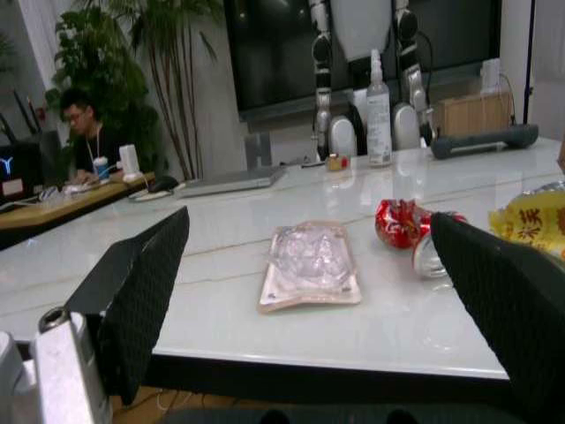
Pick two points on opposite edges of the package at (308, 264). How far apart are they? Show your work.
Real size ≈ 10.6 cm
Opposite edges: (267, 268), (353, 260)
Size in pixels = √((353 - 267)² + (268 - 260)²) = 86 px
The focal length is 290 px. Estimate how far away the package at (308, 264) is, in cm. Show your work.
Depth = focal length · real size / size in pixels = 290 · 10.6 / 86 = 35.7 cm
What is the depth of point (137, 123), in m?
2.661
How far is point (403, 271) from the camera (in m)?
0.315
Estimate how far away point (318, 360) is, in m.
0.232
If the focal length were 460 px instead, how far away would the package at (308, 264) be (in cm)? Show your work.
Depth = focal length · real size / size in pixels = 460 · 10.6 / 86 = 56.7 cm
